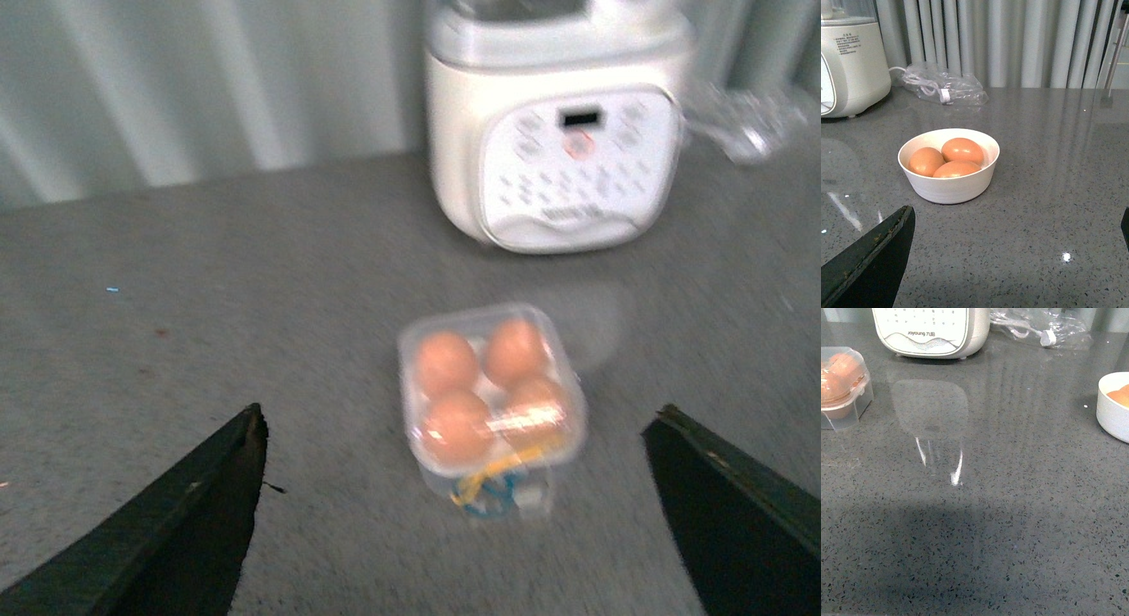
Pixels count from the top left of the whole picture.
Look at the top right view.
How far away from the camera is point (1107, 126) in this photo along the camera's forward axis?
47.4cm

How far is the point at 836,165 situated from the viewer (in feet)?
1.24

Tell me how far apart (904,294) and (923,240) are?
0.06 meters

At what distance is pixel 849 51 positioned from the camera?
1.525ft

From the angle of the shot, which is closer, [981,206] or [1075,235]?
[1075,235]

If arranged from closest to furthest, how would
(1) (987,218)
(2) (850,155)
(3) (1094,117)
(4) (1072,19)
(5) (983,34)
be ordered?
(1) (987,218)
(2) (850,155)
(3) (1094,117)
(4) (1072,19)
(5) (983,34)

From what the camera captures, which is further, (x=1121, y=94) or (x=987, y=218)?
(x=1121, y=94)

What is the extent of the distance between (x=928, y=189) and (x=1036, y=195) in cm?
12.6

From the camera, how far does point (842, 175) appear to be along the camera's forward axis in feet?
1.17

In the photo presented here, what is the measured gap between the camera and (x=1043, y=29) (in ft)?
2.08

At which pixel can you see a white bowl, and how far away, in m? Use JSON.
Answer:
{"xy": [948, 181], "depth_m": 0.261}

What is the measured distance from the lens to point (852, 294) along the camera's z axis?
6.7 centimetres

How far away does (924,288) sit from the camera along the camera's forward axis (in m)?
0.21

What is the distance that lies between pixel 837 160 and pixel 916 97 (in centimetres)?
30.5

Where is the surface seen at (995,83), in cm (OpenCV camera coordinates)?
(5.8, -20.2, 72.7)

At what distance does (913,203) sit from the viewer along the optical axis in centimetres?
29.8

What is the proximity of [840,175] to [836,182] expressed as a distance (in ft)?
0.05

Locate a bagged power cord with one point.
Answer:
(943, 87)

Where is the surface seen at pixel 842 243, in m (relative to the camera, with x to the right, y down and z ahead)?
(-0.127, 0.086, 0.252)
